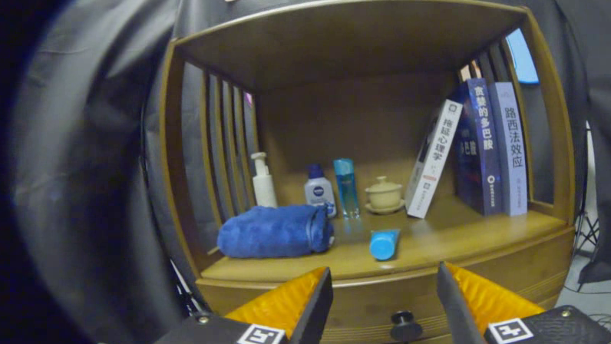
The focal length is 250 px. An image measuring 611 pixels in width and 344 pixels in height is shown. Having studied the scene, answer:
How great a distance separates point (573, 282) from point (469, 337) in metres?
1.417

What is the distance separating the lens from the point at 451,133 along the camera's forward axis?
15.09 inches

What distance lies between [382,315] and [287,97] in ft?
1.890

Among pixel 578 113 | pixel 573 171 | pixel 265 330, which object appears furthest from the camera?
pixel 578 113

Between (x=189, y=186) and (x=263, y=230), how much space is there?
0.491 m

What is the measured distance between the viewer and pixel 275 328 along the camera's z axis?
3.26 inches

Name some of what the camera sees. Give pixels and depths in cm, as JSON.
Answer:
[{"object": "cabinet", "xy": [378, 301], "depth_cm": 24.4}]

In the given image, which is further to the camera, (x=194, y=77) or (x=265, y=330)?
(x=194, y=77)

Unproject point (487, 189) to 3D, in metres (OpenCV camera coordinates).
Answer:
(0.288, 0.033, 0.325)

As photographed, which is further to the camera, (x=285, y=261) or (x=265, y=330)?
(x=285, y=261)

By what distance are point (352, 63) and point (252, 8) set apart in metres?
0.515

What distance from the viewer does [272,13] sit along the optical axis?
0.279m

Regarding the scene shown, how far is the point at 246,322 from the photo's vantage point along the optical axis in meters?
0.087

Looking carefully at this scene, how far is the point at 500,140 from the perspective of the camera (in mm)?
303

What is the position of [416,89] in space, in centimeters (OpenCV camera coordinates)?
(26.6, -24.3, 55.6)

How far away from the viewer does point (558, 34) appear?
1.527 feet

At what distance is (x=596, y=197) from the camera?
512mm

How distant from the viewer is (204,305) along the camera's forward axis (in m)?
0.675
